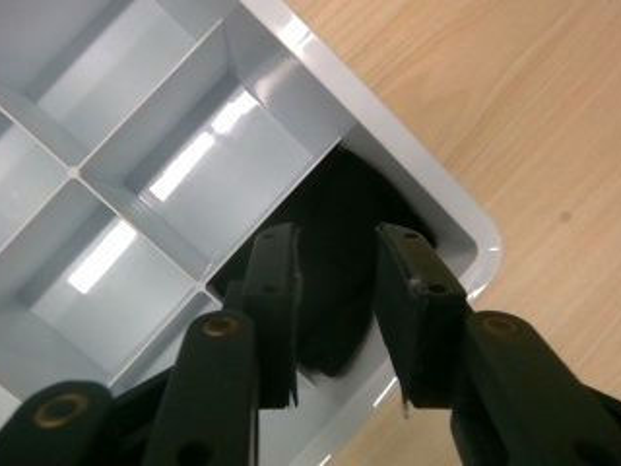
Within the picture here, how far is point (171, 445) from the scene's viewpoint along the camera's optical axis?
47mm

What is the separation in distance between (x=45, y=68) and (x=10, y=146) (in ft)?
0.127

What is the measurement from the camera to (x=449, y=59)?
0.217 metres

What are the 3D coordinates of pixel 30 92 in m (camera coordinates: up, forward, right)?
(0.064, 0.185, -0.127)

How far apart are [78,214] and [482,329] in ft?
0.554

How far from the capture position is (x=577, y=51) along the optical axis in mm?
227

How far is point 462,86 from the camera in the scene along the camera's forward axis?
21.9 cm

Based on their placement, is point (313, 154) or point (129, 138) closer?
point (129, 138)

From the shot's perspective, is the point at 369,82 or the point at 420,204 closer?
the point at 420,204

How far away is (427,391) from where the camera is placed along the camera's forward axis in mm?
79

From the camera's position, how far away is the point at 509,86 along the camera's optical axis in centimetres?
22.2

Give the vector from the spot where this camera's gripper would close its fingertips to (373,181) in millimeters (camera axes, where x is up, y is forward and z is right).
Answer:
(26, 48, 17)

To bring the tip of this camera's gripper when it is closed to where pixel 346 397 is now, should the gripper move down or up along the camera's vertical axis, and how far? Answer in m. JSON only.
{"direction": "down", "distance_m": 0.047}

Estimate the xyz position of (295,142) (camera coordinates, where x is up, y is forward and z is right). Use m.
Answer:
(0.044, 0.206, -0.007)

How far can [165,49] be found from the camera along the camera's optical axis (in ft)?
0.633

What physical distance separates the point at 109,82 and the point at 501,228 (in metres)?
0.209

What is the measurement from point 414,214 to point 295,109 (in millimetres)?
63

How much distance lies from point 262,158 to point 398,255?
12.8cm

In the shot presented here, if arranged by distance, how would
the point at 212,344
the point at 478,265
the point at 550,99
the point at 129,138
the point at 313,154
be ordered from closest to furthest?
the point at 212,344 < the point at 478,265 < the point at 129,138 < the point at 313,154 < the point at 550,99

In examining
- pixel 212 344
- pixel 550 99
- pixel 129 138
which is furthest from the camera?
pixel 550 99

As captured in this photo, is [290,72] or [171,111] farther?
[171,111]

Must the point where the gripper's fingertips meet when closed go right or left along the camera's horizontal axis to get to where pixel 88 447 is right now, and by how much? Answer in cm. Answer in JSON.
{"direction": "left", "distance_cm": 3.3}

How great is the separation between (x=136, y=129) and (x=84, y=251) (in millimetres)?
72

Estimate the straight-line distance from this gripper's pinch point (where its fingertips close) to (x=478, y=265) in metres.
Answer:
0.054

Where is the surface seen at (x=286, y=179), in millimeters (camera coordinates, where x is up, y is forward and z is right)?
(26, 206, -12)

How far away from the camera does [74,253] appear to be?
0.631ft

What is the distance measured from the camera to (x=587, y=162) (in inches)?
9.12
